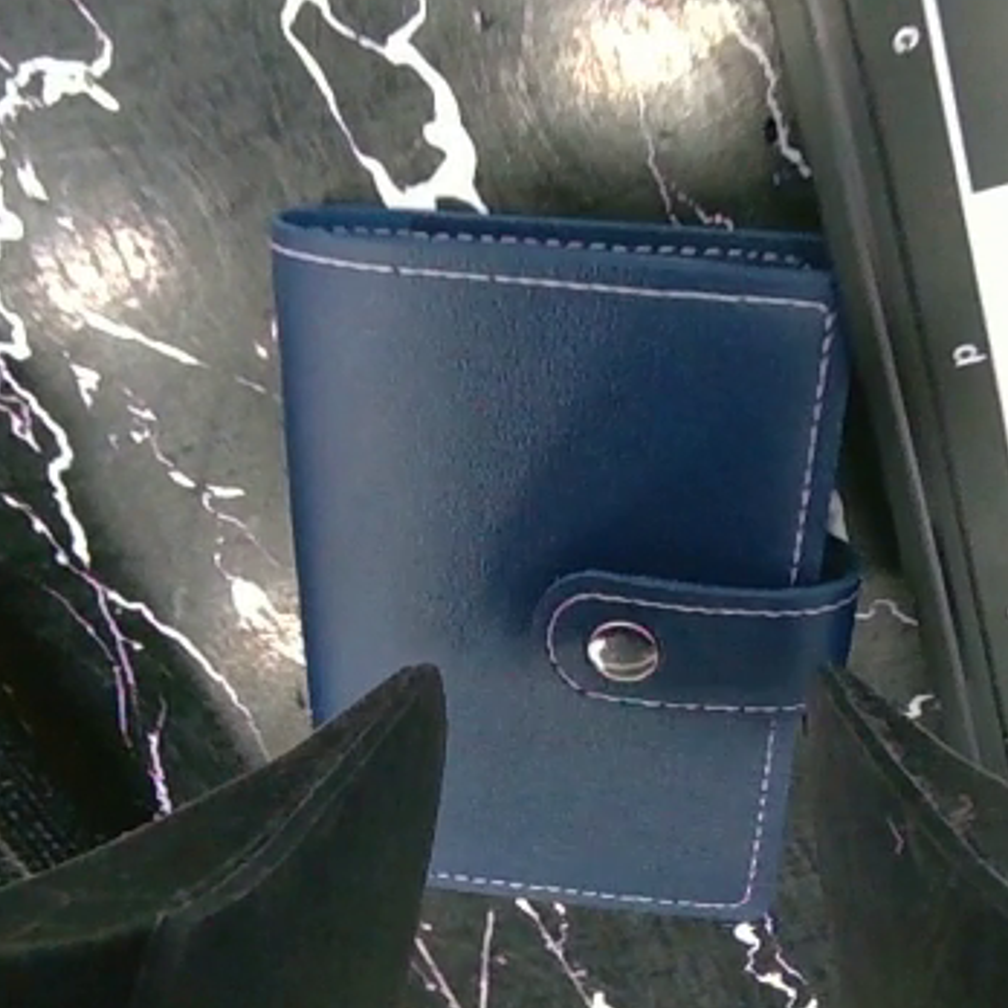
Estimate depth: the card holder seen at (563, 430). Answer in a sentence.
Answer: In this image, the depth of the card holder seen at (563, 430) is roughly 5.6 inches.
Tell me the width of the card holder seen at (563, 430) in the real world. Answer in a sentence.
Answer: Edge to edge, the card holder seen at (563, 430) spans 3.0 inches.
